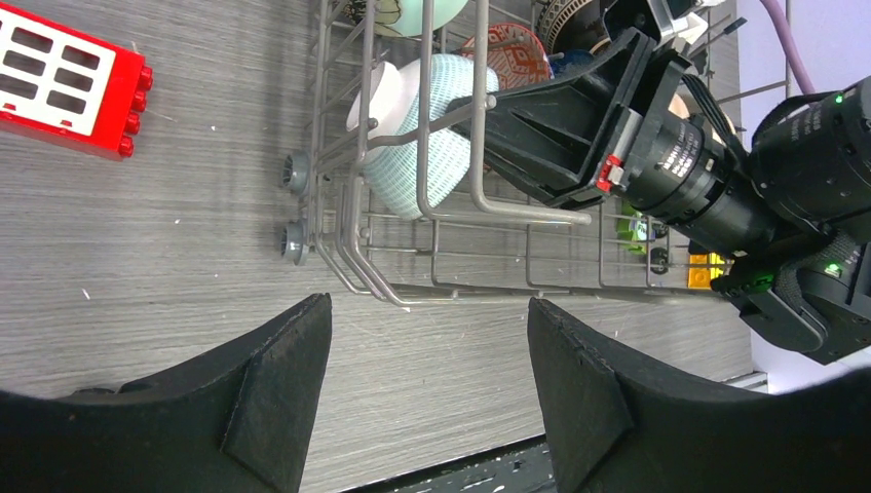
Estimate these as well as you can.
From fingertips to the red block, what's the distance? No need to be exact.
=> 10 in.
